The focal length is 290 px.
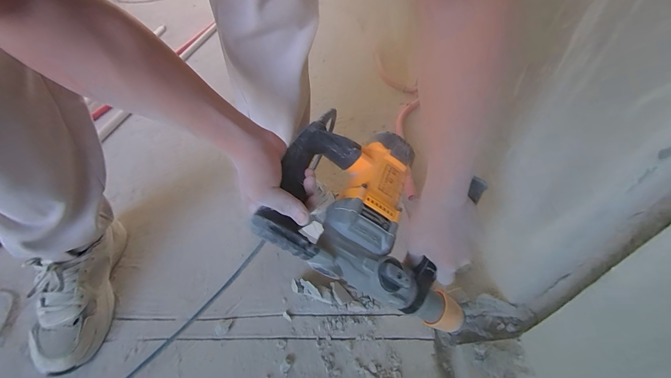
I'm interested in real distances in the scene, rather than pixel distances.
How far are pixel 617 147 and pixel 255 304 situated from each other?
1.863 feet

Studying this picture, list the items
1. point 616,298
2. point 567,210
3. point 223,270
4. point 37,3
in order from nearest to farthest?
point 37,3 < point 616,298 < point 567,210 < point 223,270

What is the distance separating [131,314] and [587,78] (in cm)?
78.5

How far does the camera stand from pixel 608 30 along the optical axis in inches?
12.18

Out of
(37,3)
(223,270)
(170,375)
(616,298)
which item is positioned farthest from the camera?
(223,270)

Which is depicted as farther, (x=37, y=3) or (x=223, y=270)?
(x=223, y=270)

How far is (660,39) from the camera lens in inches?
10.23

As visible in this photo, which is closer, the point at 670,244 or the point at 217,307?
the point at 670,244

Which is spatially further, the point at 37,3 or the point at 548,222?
the point at 548,222

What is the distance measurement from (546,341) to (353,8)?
5.532ft

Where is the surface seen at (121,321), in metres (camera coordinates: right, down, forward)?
(-0.395, 0.244, 0.531)

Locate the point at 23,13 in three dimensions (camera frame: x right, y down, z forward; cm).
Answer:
(-25.4, -14.2, 23.4)

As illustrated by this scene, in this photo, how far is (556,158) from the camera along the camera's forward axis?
383 millimetres

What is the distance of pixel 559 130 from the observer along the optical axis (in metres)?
0.375

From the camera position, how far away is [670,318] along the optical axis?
260mm

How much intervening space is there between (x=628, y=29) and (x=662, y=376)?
33.5 centimetres

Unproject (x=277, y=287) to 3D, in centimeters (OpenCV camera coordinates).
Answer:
(-11.3, 19.1, 56.2)

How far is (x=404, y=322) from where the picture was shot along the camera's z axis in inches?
19.92

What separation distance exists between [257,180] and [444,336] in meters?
0.423

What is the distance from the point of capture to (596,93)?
12.77 inches

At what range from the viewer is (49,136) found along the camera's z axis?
1.238 ft

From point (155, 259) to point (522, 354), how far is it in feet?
2.328

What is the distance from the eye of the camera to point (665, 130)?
256mm
